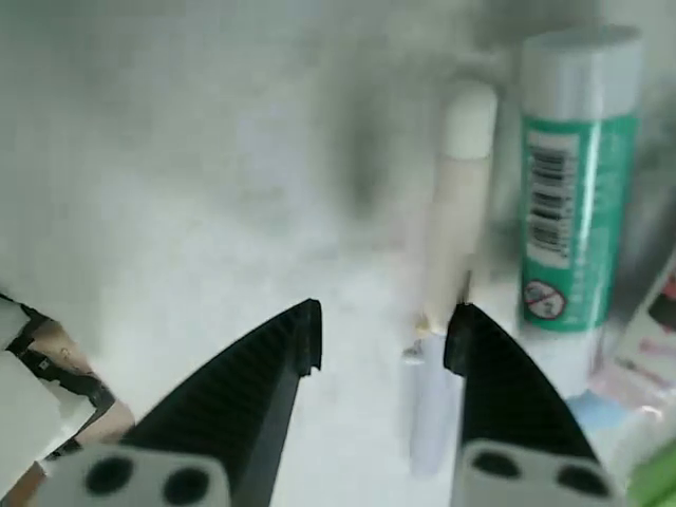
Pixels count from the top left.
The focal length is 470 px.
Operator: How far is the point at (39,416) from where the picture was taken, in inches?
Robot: about 6.9 inches
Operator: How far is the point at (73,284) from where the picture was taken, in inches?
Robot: about 6.8 inches
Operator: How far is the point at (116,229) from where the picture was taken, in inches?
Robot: about 6.1 inches
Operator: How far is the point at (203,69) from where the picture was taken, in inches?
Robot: about 4.8 inches
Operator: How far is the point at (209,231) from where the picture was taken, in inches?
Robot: about 5.8 inches
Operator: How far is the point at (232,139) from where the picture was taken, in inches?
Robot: about 5.1 inches
